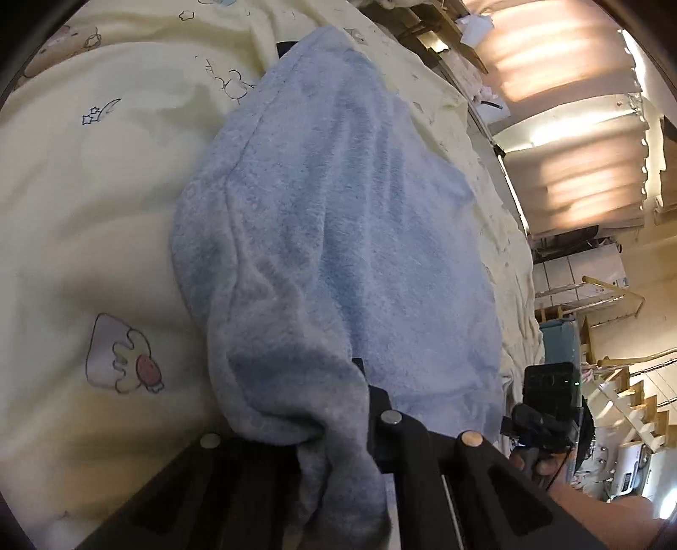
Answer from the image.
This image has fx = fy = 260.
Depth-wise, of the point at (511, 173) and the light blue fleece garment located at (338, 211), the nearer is the light blue fleece garment located at (338, 211).
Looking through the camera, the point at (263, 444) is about 66 mm away.
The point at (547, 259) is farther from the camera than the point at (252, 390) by 2154 mm.
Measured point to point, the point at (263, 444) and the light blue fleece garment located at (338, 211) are 107 mm apart.
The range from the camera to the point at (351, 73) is 163 mm.
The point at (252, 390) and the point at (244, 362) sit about 9 mm from each other.
